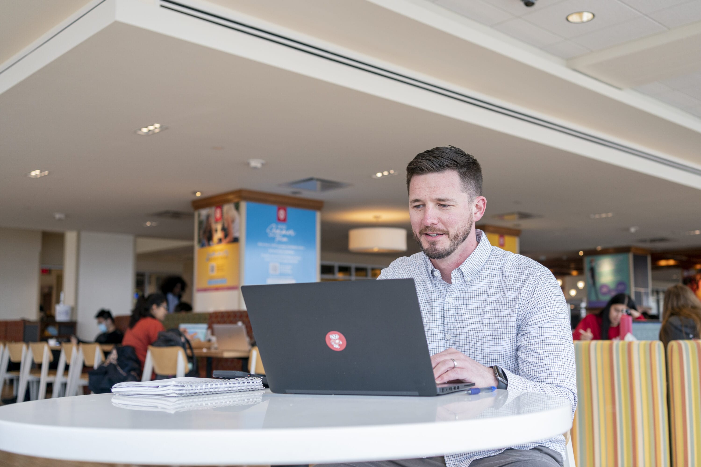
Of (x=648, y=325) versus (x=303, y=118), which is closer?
(x=303, y=118)

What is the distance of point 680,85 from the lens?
19.1 feet

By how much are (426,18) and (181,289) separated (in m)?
6.58

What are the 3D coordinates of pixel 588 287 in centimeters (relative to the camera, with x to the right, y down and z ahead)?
(597, 134, 1559)

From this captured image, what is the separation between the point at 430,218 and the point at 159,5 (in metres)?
2.71

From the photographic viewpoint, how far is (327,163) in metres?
6.67

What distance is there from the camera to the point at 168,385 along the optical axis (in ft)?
4.07

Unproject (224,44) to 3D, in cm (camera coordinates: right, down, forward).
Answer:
(-78, -117, 386)

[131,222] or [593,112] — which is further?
[131,222]

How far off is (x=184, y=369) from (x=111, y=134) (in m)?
2.23

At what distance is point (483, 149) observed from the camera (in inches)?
239

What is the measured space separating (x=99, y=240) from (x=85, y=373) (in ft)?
16.0

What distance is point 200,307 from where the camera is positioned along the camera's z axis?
28.8ft

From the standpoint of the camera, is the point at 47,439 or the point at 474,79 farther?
the point at 474,79

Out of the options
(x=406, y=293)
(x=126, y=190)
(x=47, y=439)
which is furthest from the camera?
(x=126, y=190)

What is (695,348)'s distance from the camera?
2604mm

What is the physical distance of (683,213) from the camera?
10.2 meters

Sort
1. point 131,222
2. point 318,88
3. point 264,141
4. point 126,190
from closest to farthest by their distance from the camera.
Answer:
point 318,88 → point 264,141 → point 126,190 → point 131,222

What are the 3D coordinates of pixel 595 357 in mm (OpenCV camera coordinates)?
(1078, 546, 2746)

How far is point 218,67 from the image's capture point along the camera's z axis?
161 inches

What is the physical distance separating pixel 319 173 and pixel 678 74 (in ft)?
12.2

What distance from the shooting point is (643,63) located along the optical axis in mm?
5047

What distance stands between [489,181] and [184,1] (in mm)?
4787
